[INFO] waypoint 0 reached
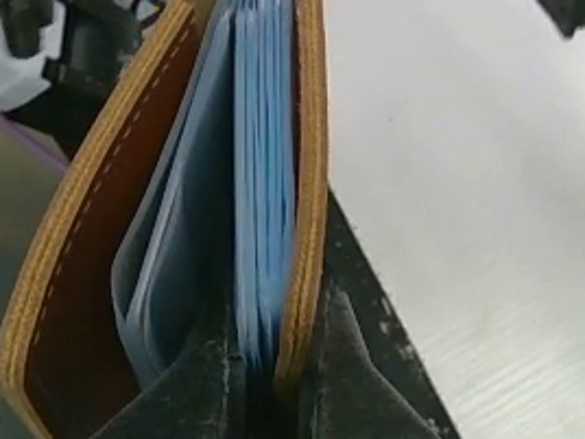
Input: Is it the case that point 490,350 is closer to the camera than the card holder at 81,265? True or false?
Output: False.
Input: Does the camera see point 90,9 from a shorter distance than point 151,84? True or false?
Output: False.
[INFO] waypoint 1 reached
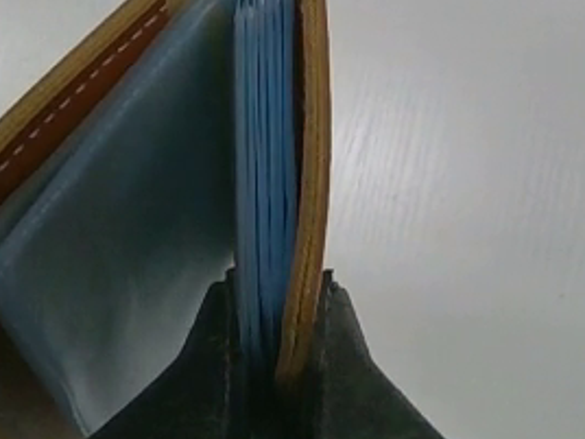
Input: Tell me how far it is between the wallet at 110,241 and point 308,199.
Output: 33 millimetres.
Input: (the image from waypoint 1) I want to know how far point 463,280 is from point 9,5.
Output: 237 millimetres.
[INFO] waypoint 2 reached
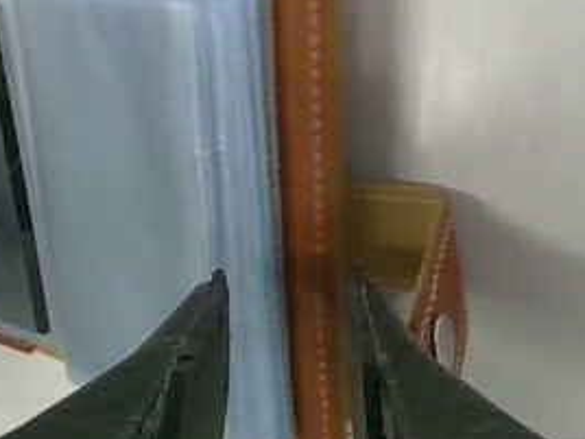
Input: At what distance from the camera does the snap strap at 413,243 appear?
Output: 159 millimetres.
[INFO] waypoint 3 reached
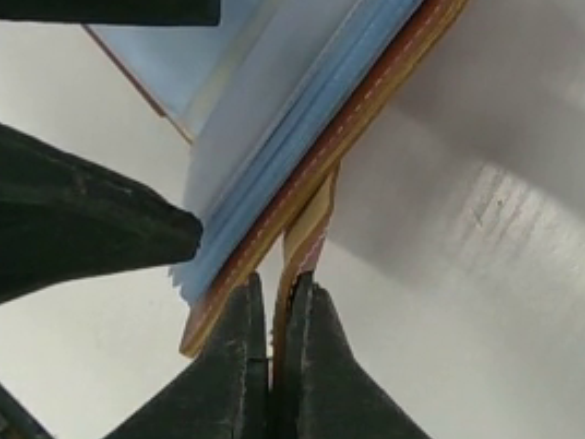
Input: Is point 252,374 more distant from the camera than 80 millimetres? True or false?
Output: True.
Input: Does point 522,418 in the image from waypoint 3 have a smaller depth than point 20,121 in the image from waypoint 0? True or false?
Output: True.
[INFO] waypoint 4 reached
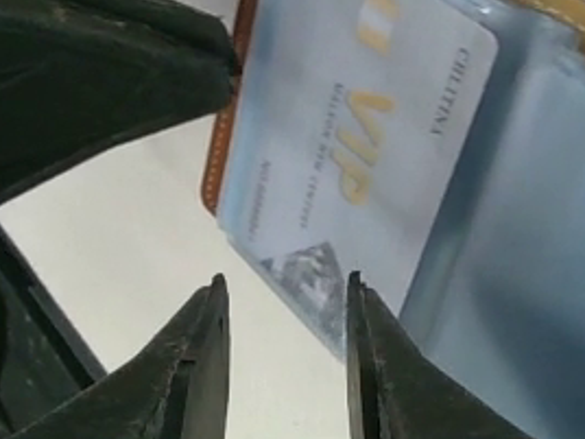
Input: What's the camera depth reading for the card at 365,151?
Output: 173 millimetres.
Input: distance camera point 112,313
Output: 328 millimetres.
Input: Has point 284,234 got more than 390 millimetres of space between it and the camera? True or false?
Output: False.
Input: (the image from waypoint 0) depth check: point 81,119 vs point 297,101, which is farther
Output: Point 81,119.
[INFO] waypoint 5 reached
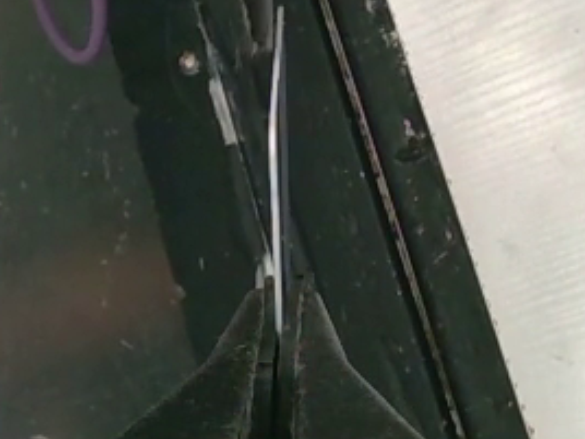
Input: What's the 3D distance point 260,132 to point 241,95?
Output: 23 millimetres.
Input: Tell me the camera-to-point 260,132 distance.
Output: 423 millimetres.
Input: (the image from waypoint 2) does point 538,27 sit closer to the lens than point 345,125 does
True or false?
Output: True.
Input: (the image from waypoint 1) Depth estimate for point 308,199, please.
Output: 110 millimetres.
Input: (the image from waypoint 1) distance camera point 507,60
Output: 404 millimetres.
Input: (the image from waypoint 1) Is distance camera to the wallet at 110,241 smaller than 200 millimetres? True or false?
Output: True.
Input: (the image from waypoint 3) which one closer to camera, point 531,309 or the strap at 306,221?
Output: The strap at 306,221.
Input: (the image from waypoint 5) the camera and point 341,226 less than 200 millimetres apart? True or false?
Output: False.
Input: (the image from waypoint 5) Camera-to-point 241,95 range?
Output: 430 millimetres.
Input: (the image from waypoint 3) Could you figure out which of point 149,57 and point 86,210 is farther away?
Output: Point 149,57.
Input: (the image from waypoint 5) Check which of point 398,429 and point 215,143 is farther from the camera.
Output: Point 215,143.
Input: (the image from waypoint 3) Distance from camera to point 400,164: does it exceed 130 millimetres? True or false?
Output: True.
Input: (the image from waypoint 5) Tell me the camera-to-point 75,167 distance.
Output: 494 millimetres.
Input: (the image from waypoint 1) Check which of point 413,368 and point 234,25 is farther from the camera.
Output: Point 413,368.
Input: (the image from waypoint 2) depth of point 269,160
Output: 154 millimetres.
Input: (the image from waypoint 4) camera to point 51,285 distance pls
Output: 372 millimetres.
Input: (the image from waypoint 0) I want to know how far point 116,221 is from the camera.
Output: 127 millimetres.
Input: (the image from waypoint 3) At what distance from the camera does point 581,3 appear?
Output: 188 millimetres.
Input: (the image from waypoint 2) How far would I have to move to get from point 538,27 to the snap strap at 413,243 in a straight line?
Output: 45 millimetres.
